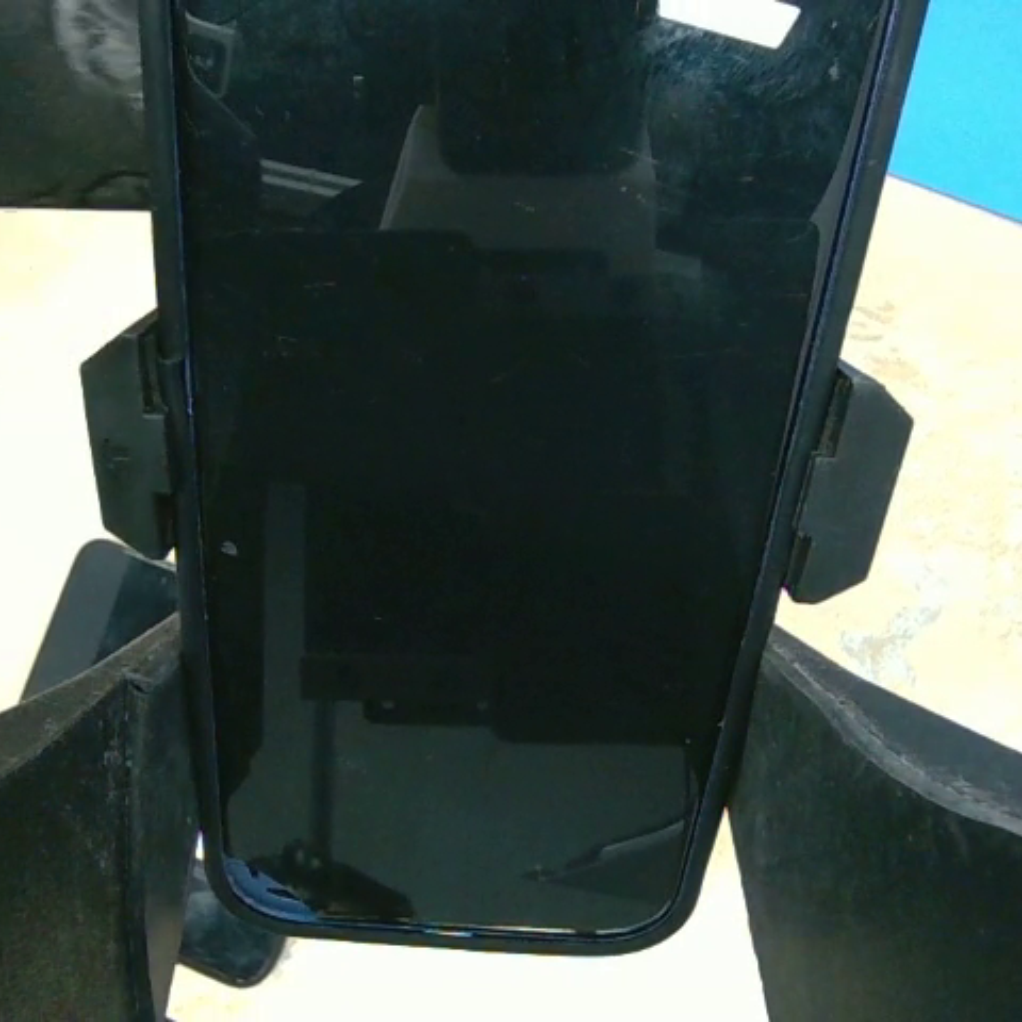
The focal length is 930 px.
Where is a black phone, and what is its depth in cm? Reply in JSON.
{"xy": [514, 203], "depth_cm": 9.4}
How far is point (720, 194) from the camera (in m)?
0.09
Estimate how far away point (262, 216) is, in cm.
9.5
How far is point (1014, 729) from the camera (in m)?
0.37
